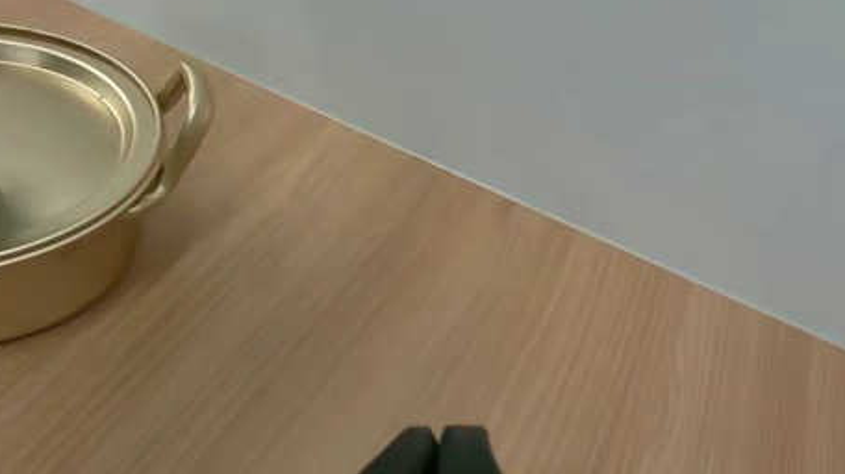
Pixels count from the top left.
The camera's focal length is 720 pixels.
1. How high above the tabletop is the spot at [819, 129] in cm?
12.9 cm
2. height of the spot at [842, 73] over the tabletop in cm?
16.0 cm
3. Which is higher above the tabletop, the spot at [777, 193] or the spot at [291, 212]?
the spot at [777, 193]
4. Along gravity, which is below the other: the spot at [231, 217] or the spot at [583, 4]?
the spot at [231, 217]
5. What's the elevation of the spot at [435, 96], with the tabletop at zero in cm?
4.9 cm
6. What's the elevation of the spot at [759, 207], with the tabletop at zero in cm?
7.0 cm
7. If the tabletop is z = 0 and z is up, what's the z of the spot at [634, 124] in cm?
8.7 cm
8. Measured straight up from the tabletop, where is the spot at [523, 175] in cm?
2.0 cm
